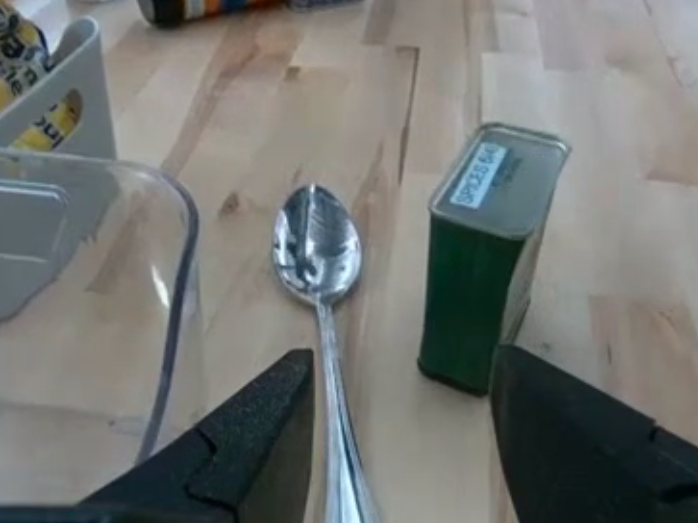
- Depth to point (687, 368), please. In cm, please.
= 24.4
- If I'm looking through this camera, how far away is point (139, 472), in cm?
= 6.5
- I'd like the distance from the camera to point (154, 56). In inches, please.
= 17.1
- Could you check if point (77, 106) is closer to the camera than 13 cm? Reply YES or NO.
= NO
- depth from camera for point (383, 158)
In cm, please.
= 34.7
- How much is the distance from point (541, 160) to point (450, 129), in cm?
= 16.5
